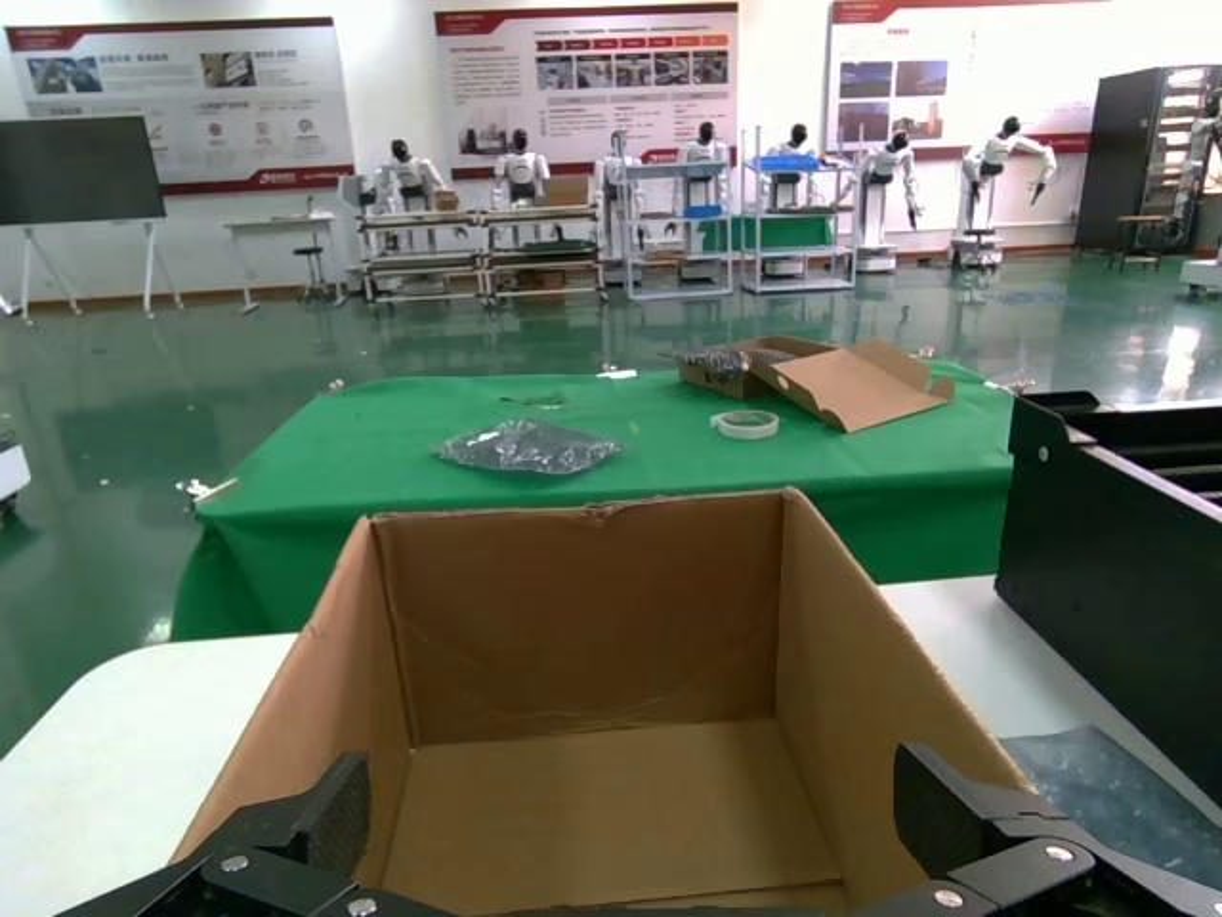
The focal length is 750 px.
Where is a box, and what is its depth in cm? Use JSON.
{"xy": [652, 702], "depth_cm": 46.3}
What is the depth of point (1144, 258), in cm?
658.2
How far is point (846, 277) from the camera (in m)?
6.855
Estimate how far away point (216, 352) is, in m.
5.402
